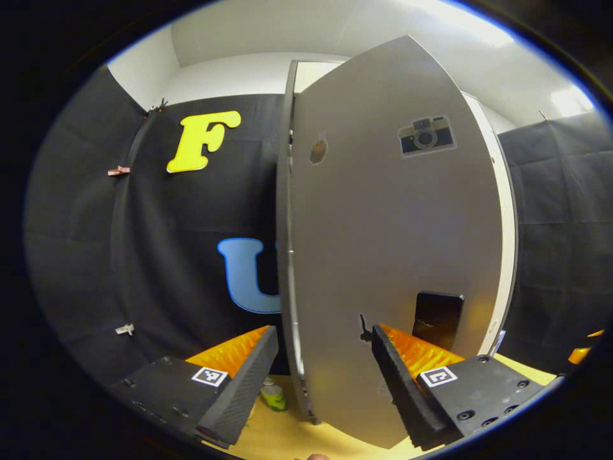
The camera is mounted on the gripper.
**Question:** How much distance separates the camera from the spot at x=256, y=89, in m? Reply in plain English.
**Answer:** The spot at x=256, y=89 appears at a camera distance of 0.746 meters.

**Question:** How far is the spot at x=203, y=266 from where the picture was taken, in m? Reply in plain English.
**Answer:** The spot at x=203, y=266 appears at a camera distance of 0.638 meters.

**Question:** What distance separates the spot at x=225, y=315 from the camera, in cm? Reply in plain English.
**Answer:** Relative to the camera, the spot at x=225, y=315 sits at a depth of 62.5 centimeters.

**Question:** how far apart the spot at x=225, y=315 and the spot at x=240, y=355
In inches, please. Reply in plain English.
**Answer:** A straight line from the spot at x=225, y=315 to the spot at x=240, y=355 would be 25.1 inches long.

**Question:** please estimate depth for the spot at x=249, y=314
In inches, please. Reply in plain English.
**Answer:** Measured from the camera, the spot at x=249, y=314 is 24.9 inches away.

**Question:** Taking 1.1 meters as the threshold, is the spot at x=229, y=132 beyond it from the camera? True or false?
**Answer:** false

